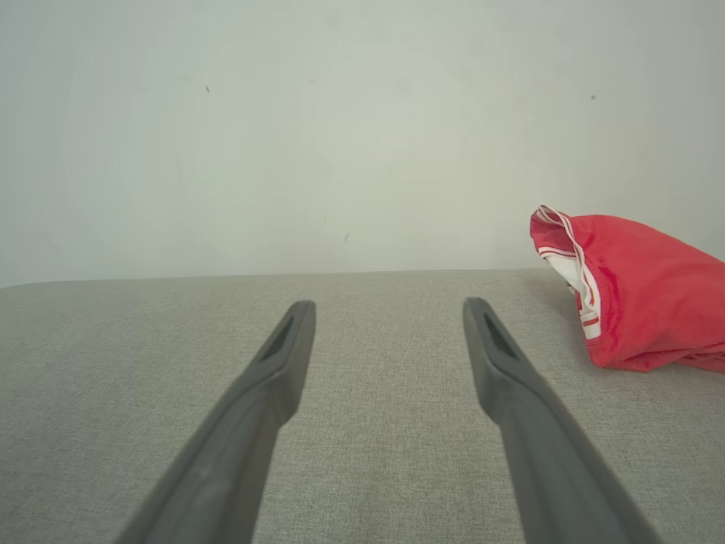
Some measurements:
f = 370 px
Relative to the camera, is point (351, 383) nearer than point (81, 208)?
yes
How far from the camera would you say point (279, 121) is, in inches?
24.2
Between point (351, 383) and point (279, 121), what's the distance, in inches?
18.9
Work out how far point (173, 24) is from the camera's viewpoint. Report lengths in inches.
23.2
